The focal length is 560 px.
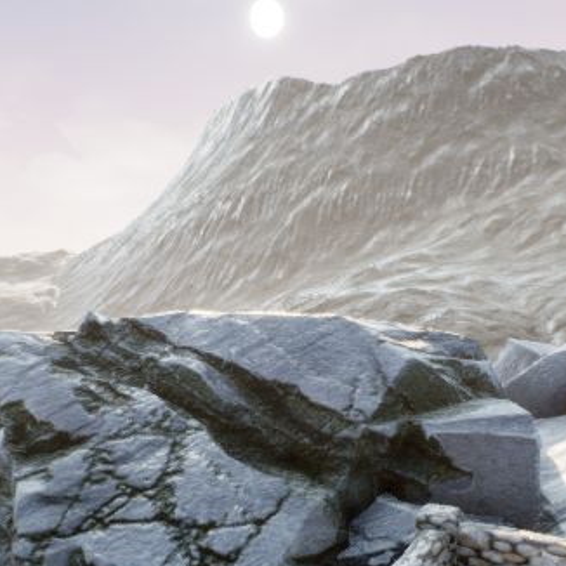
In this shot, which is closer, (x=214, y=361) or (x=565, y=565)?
(x=565, y=565)

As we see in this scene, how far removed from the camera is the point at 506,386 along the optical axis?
1800 centimetres

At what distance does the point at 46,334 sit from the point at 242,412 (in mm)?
6721

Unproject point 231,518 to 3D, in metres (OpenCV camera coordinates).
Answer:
(-0.97, 4.43, 9.81)

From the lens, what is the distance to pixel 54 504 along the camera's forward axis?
10.5 metres

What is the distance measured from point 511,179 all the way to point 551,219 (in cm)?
1802

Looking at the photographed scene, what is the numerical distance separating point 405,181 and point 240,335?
70.8 m

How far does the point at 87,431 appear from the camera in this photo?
12.2 metres

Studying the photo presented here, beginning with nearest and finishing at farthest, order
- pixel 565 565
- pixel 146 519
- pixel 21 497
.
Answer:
pixel 565 565
pixel 146 519
pixel 21 497

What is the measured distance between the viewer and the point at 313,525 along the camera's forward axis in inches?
391

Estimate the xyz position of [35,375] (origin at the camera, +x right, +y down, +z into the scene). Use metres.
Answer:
(-6.37, 2.43, 14.02)

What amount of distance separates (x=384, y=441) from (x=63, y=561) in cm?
695

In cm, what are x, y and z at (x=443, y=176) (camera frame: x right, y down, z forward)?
(2171, -1369, 7967)

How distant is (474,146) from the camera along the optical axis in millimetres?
81820

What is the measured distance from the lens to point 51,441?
40.5ft

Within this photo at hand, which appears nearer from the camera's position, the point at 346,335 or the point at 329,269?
the point at 346,335

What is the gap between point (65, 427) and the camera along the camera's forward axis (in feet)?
40.5

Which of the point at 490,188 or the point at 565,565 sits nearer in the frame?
the point at 565,565

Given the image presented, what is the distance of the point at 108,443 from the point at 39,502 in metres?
1.89

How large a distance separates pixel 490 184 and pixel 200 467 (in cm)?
7185

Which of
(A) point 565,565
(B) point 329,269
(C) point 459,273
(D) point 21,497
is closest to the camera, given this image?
(A) point 565,565

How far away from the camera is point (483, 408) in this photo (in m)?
13.1

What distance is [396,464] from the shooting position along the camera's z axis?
11929mm
